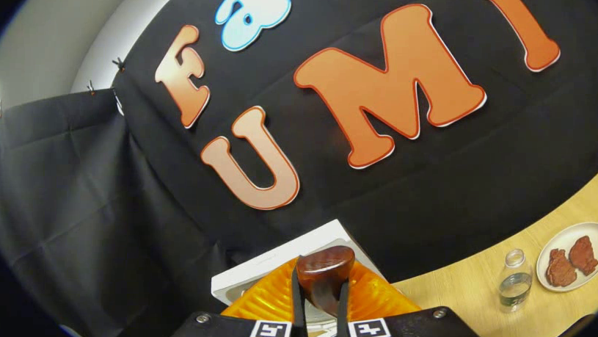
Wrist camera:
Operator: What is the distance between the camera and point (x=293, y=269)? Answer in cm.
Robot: about 13.2 cm
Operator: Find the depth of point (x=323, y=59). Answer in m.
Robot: about 0.485 m
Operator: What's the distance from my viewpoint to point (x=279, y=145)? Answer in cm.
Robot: about 60.8 cm
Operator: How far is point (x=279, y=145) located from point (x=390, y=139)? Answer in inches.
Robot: about 10.9 in
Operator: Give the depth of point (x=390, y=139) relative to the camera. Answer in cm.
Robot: about 50.2 cm
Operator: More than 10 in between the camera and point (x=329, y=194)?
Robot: yes
